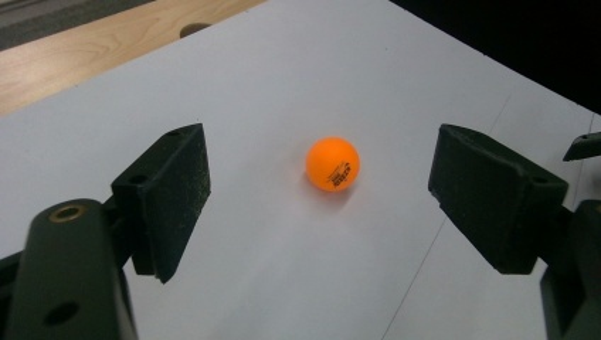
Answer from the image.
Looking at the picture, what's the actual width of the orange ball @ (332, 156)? Roughly 3.7 centimeters.
